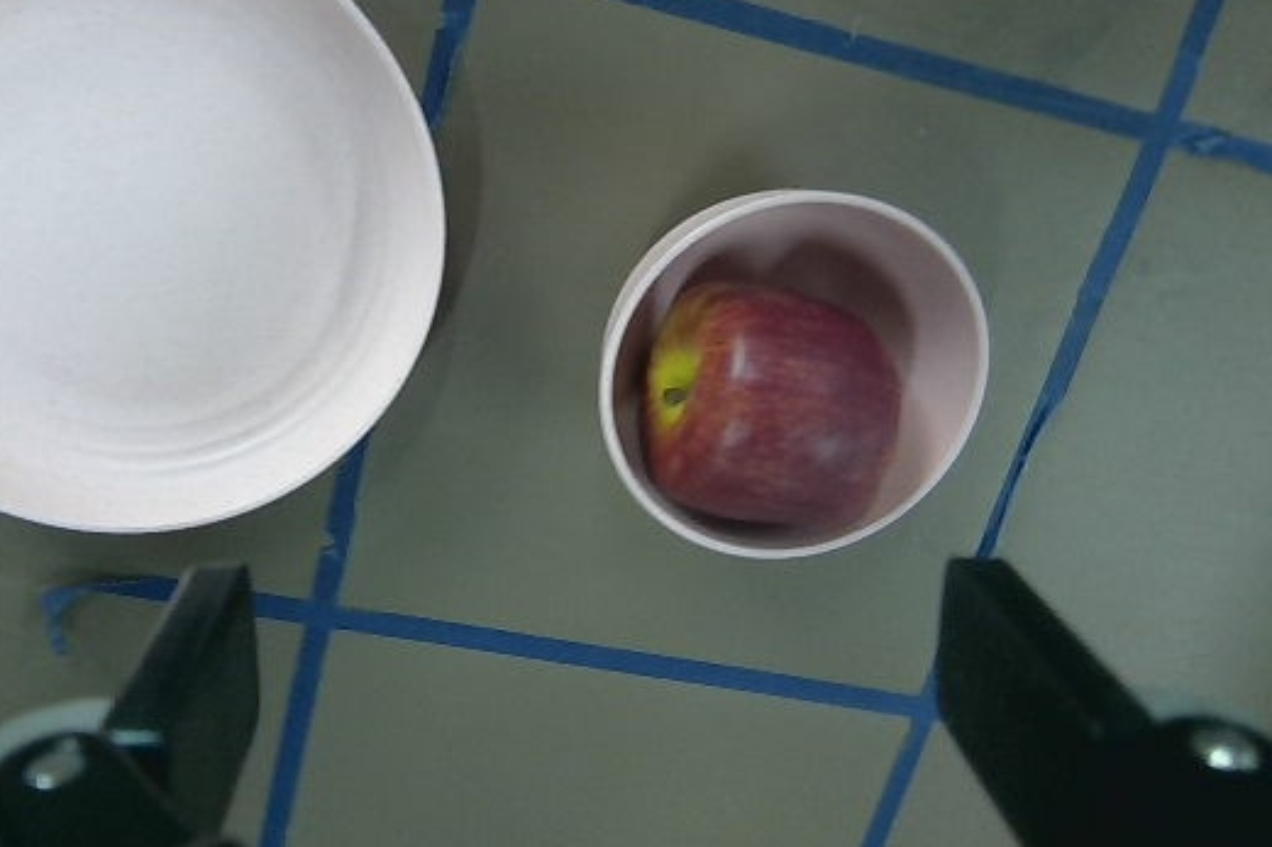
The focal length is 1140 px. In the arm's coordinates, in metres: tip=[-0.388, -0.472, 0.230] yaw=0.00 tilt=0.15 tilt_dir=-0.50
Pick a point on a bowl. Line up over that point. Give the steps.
Bowl: at (850, 250)
Where the gripper would land: (471, 247)
Offset right in the picture ≈ 0.119 m
Offset up in the picture ≈ 0.000 m
Picture right, in the arm's axes = (cos(yaw), sin(yaw)) = (cos(0.00), sin(0.00)) = (1.000, 0.000)
Picture up, in the arm's axes = (-sin(yaw), cos(yaw)) = (0.000, 1.000)
Move = offset right × picture right + offset up × picture up = 0.119 × (1.000, 0.000) + 0.000 × (0.000, 1.000) = (0.119, 0.000) m
Target = tip + move = (-0.388, -0.472) + (0.119, 0.000) = (-0.269, -0.472) m
Length of the move = √(0.119² + 0.000²) = 0.119 m
Lined up already (within 0.02 m)? 0.119 ≥ 0.02, so no
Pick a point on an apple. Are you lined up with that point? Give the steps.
Apple: at (770, 394)
Where the gripper would land: (471, 247)
Offset right in the picture ≈ 0.081 m
Offset up in the picture ≈ -0.032 m
Picture right, in the arm's axes = (cos(yaw), sin(yaw)) = (cos(0.00), sin(0.00)) = (1.000, 0.000)
Picture up, in the arm's axes = (-sin(yaw), cos(yaw)) = (0.000, 1.000)
Move = offset right × picture right + offset up × picture up = 0.081 × (1.000, 0.000) + (-0.032) × (0.000, 1.000) = (0.081, -0.032) m
Target = tip + move = (-0.388, -0.472) + (0.081, -0.032) = (-0.307, -0.504) m
Length of the move = √(0.081² + (-0.032)²) = 0.087 m
Lined up (within 0.02 m)? 0.087 ≥ 0.02, so no
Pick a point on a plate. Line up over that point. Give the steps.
Plate: at (96, 181)
Where the gripper would land: (471, 247)
Offset right in the picture ≈ -0.117 m
Offset up in the picture ≈ 0.026 m
Picture right, in the arm's axes = (cos(yaw), sin(yaw)) = (cos(0.00), sin(0.00)) = (1.000, 0.000)
Picture up, in the arm's axes = (-sin(yaw), cos(yaw)) = (0.000, 1.000)
Move = offset right × picture right + offset up × picture up = -0.117 × (1.000, 0.000) + 0.026 × (0.000, 1.000) = (-0.117, 0.026) m
Target = tip + move = (-0.388, -0.472) + (-0.117, 0.026) = (-0.505, -0.446) m
Length of the move = √((-0.117)² + 0.026²) = 0.120 m
Lined up already (within 0.02 m)? 0.120 ≥ 0.02, so no
